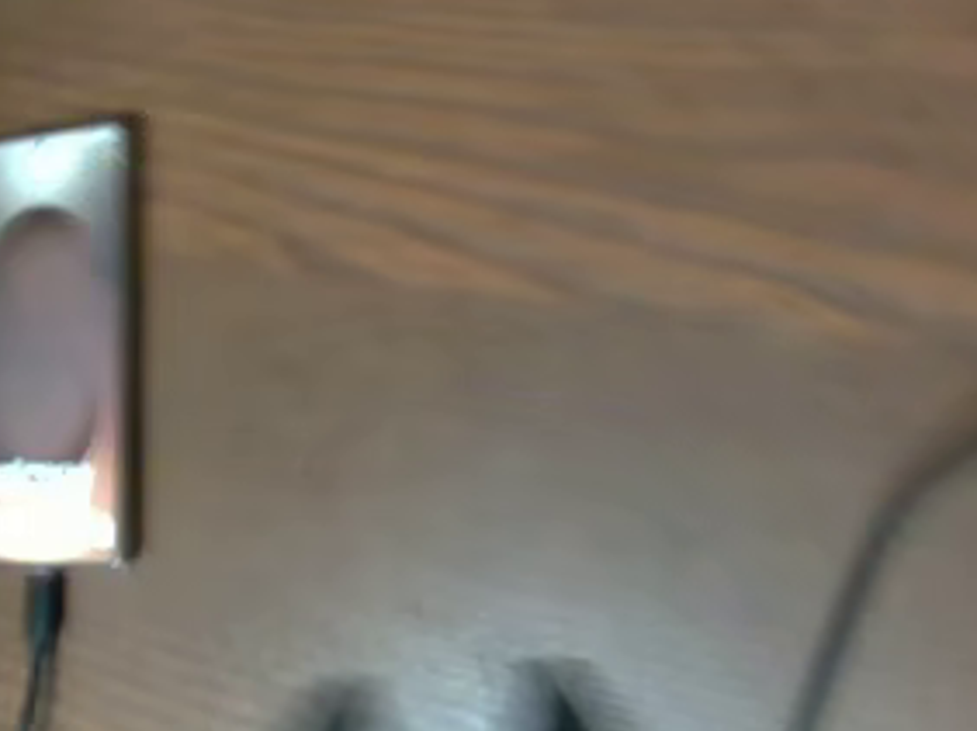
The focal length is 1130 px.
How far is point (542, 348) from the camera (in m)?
0.357
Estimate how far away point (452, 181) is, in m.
0.373
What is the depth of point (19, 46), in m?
0.442
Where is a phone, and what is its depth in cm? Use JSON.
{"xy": [50, 181], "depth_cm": 41.9}
